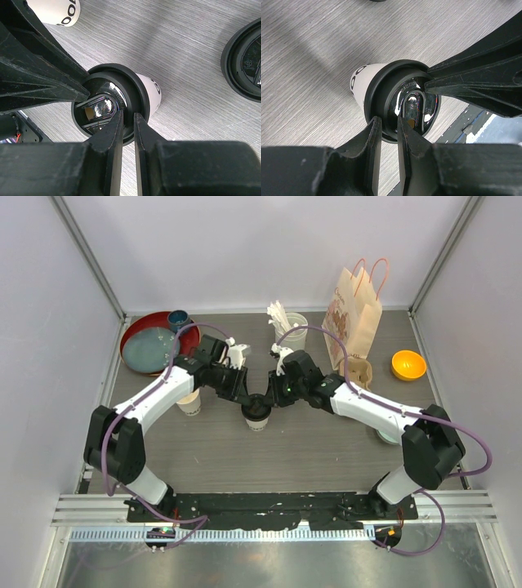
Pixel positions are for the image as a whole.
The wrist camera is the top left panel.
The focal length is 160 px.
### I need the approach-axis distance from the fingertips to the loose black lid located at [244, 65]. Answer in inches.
1.7

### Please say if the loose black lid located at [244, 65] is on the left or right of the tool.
right

